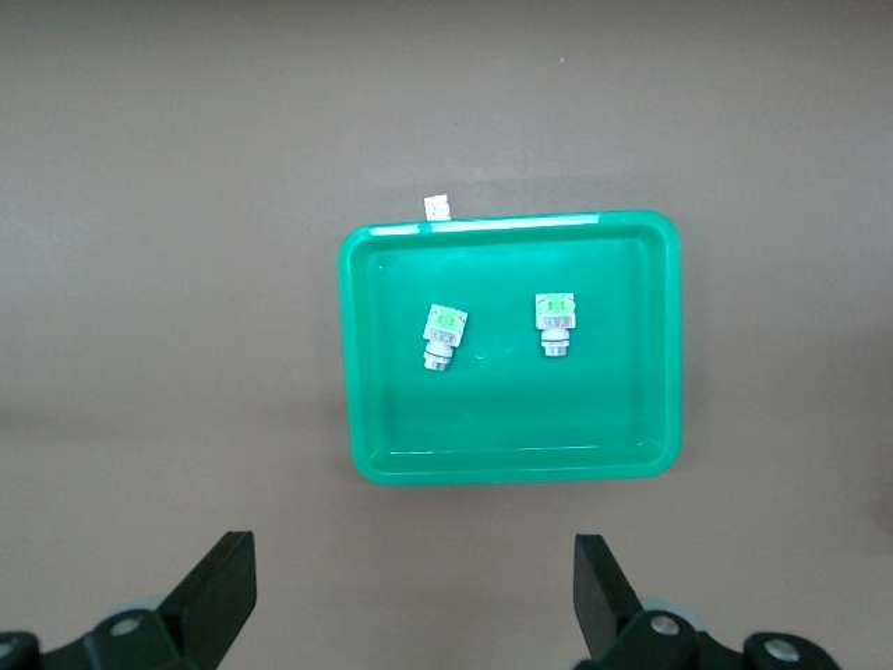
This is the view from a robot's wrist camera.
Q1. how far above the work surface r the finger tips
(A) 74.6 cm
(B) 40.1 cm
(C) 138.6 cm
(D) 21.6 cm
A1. B

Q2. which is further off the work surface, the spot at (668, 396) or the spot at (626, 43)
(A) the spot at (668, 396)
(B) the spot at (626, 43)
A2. A

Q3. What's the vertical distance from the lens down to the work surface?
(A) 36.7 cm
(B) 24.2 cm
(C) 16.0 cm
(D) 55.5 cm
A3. D

